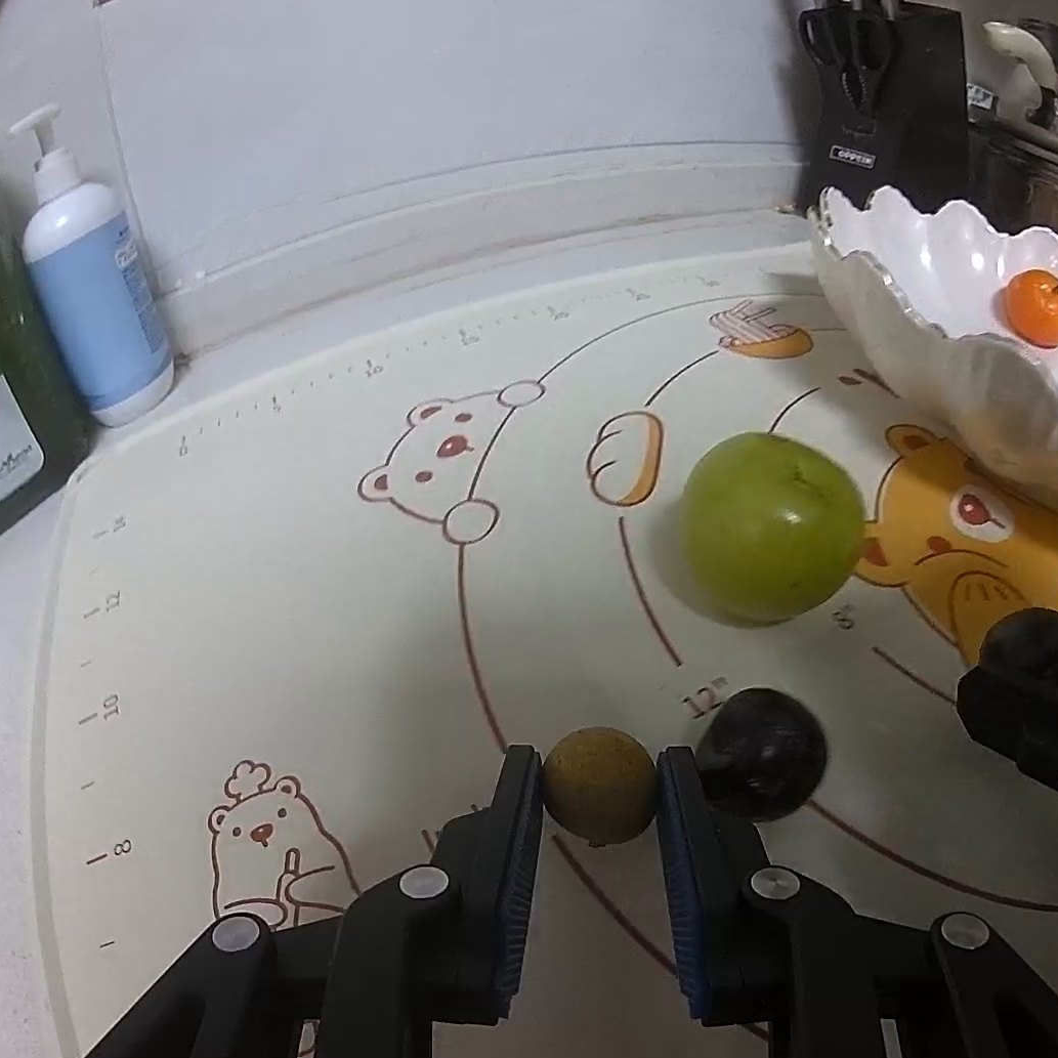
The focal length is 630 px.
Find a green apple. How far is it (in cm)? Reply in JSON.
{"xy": [772, 541], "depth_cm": 14.0}
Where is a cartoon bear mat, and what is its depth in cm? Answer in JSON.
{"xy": [361, 628], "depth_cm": 17.1}
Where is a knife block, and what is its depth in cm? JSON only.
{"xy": [893, 116], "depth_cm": 33.6}
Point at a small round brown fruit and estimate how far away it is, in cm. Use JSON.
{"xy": [598, 784], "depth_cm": 11.1}
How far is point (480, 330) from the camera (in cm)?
29.0
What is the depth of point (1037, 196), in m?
0.402
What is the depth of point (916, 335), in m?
0.174
